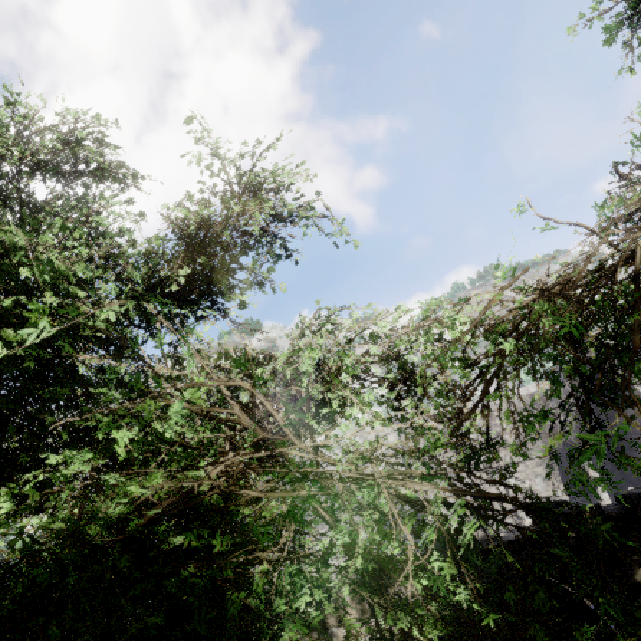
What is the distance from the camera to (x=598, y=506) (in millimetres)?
7019

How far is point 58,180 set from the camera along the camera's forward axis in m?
5.99

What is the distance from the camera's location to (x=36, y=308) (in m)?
2.15

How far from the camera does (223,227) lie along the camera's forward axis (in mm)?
5319

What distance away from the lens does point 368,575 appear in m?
2.04

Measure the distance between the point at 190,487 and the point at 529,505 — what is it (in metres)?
1.42

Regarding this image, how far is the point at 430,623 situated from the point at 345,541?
58 cm

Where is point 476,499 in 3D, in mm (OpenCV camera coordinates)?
(708, 834, 2202)

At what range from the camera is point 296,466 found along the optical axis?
2609 mm

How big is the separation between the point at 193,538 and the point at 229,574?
270mm

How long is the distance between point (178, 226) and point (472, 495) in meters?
3.87

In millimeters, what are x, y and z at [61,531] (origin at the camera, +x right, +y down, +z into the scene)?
(-917, 742, 1493)

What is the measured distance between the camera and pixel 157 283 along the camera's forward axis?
5364mm

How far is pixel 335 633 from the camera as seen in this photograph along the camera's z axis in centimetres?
698

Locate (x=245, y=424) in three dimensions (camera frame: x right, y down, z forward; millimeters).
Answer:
(-438, 590, 2546)

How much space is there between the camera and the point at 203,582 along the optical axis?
1859mm
